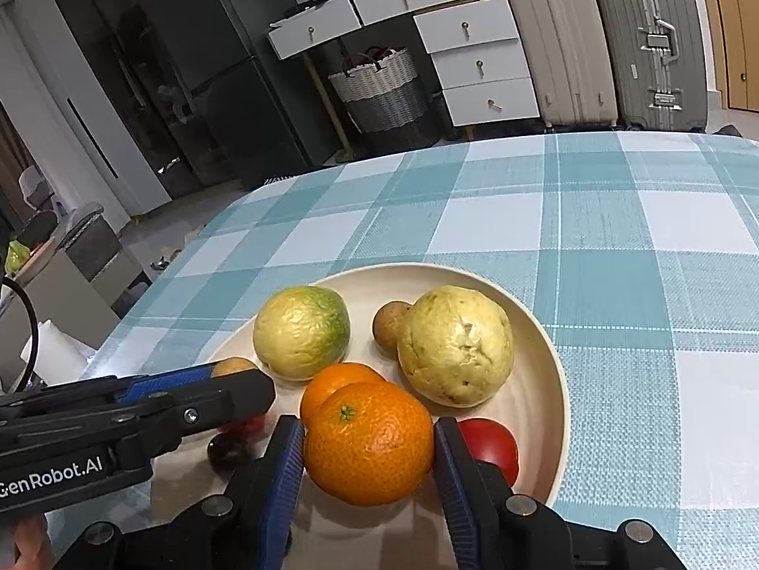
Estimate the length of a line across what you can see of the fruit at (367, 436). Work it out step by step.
True size ≈ 3.9 cm
Edges: (366, 382), (370, 505)
Size in the image = √((370 − 366)² + (505 − 382)²) = 123 px
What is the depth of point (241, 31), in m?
1.556
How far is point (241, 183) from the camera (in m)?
2.450
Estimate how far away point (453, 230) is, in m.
0.323
